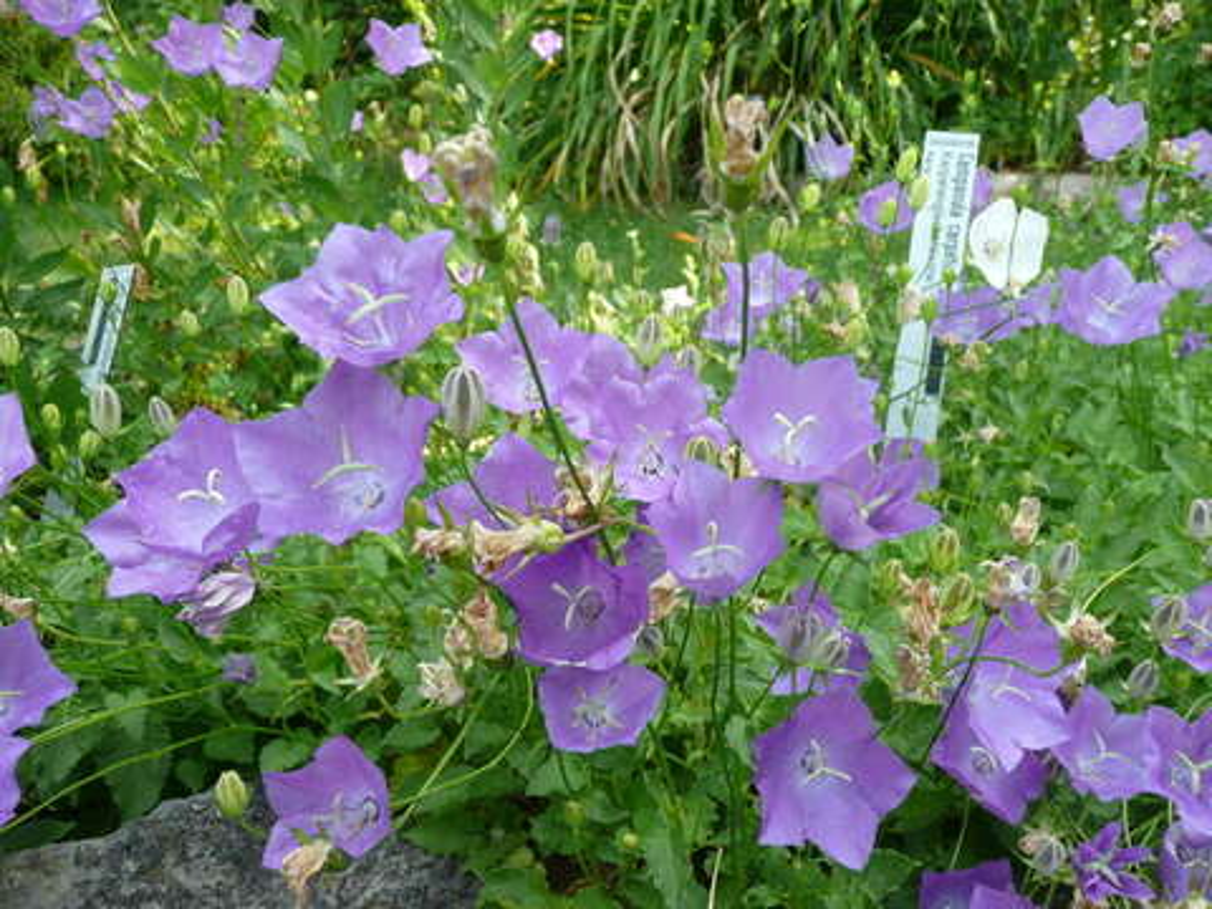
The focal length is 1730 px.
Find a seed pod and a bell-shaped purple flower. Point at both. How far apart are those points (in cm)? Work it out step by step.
Seed pod: pixel (463, 402), depth ≈ 34.4 cm
Bell-shaped purple flower: pixel (369, 296), depth ≈ 36.6 cm
Difference across the image ≈ 3.2 cm
Depth difference = 36.6 − 34.4 = 2.2 cm
Distance = √(difference across the image² + depth difference²) = √(3.2² + 2.2²) = 3.9 cm
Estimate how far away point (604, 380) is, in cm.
39.2
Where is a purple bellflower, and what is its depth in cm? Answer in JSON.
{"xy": [337, 458], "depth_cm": 36.9}
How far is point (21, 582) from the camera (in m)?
0.48
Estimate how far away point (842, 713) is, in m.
0.38
